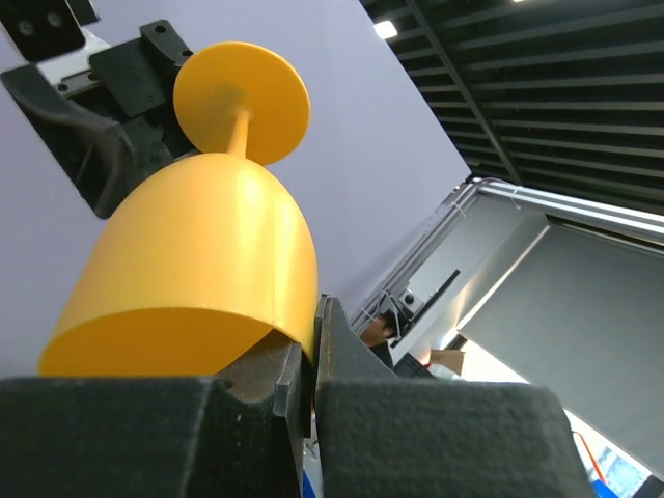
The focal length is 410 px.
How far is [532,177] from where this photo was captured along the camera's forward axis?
3.11m

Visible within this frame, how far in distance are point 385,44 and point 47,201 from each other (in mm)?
658

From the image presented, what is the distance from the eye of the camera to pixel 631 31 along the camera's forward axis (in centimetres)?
169.8

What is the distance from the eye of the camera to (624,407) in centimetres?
233.2

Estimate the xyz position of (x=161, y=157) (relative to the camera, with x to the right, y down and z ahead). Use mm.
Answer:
(-114, -63, 265)

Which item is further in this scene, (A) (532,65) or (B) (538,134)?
(B) (538,134)

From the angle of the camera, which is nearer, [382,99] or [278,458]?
[278,458]

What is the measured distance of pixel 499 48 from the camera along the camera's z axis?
230.8 cm

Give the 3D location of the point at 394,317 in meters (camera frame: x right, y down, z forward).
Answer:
(0.135, 0.146, 0.928)

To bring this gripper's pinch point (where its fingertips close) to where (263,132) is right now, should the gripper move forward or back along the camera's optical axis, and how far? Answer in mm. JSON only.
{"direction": "forward", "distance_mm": 83}

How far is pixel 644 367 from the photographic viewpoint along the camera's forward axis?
2.38 meters

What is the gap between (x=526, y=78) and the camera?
2332 millimetres

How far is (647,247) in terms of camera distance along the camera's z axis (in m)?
2.76

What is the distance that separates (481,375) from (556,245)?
3.975ft

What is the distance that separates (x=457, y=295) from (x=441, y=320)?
0.769 ft

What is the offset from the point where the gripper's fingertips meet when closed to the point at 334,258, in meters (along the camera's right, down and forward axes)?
(0.005, -0.008, 0.745)

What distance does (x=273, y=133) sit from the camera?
0.23m

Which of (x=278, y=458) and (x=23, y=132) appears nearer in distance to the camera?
(x=278, y=458)

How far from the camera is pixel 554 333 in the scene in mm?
2836

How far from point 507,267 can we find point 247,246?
3581mm

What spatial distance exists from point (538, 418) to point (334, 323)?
0.08 m

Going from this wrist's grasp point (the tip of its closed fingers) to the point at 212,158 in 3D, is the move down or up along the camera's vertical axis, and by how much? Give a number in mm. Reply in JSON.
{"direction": "up", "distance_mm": 52}

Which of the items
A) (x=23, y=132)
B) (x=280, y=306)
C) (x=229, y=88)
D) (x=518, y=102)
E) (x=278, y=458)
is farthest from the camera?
(x=518, y=102)

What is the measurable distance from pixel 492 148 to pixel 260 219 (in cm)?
340.4

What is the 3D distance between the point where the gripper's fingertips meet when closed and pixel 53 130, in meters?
0.20

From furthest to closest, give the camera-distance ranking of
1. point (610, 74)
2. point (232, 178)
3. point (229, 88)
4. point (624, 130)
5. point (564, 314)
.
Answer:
point (564, 314) > point (624, 130) > point (610, 74) > point (229, 88) > point (232, 178)

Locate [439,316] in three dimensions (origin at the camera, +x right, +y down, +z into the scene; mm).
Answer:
(822, 499, 3221)
